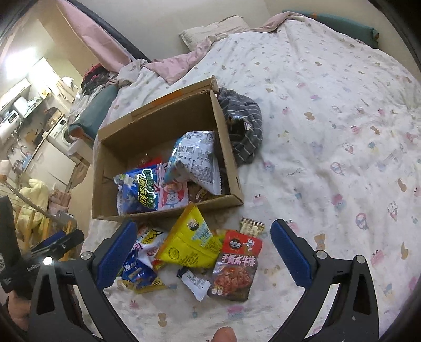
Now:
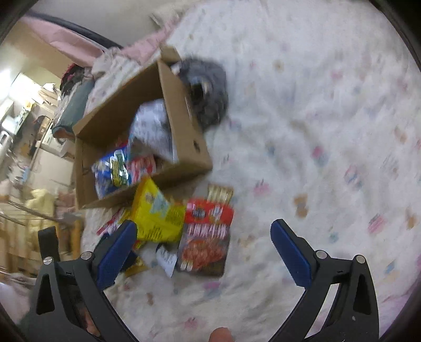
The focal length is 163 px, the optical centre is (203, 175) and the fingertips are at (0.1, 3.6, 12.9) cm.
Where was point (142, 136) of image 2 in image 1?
[187, 162]
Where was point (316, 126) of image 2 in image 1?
[338, 176]
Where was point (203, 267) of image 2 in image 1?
[231, 292]
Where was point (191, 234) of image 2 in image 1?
[225, 262]
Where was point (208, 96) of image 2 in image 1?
[249, 135]
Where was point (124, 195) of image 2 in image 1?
[152, 215]
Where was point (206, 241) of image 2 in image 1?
[238, 269]
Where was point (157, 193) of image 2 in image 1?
[202, 221]
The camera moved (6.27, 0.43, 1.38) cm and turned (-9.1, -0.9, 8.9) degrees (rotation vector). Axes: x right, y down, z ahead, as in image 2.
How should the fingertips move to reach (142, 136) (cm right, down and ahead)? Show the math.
In image 1: (187, 162)
Lens distortion: too large to triangulate
Estimated depth ≈ 21.8 cm
Right of the camera ≈ -8.8 cm
Down from the camera ≈ -5.6 cm
Offset = (right, down, depth) − fingertips = (-8.8, -5.6, 21.8) − (0.1, 3.6, 12.9) = (-8.9, -9.2, 8.9) cm
Between the fingers? no
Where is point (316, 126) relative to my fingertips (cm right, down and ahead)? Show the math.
In image 1: (338, 176)
Lens distortion: too large to triangulate
Estimated depth ≈ 17.6 cm
Right of the camera ≈ 15.5 cm
Down from the camera ≈ -6.8 cm
Offset = (right, down, depth) − fingertips = (15.5, -6.8, 17.6) − (0.1, 3.6, 12.9) = (15.4, -10.4, 4.7) cm
Between the fingers? no
